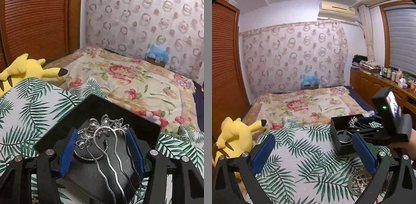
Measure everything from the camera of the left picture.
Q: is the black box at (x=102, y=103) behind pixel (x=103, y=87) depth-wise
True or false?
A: False.
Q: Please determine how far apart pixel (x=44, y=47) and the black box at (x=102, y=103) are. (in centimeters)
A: About 103.0 cm.
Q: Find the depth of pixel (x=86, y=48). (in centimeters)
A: About 124.0 cm.
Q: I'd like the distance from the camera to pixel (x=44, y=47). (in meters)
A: About 0.879 m.
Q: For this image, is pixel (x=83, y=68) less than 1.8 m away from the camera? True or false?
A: True.
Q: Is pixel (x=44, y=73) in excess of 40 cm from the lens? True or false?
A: True.
